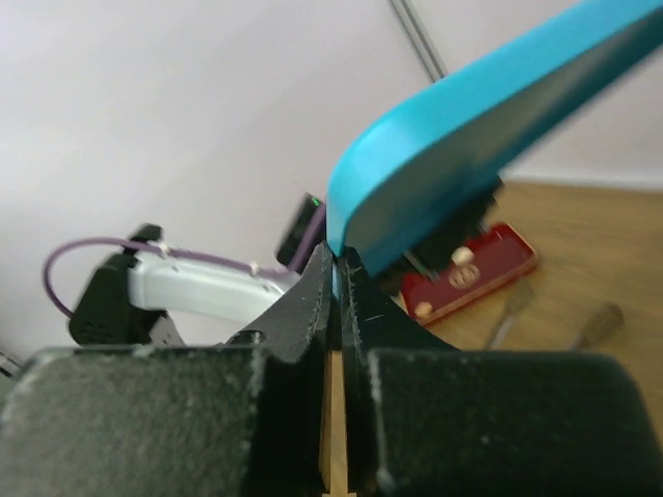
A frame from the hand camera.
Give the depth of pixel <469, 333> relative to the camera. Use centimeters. 67.8 centimeters
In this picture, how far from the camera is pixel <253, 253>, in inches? 32.7 inches
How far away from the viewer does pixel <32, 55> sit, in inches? 25.0 inches
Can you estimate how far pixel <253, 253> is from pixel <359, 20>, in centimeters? 53.8 centimeters
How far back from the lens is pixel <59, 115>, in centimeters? 66.4 centimeters
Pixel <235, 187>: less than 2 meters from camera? Yes
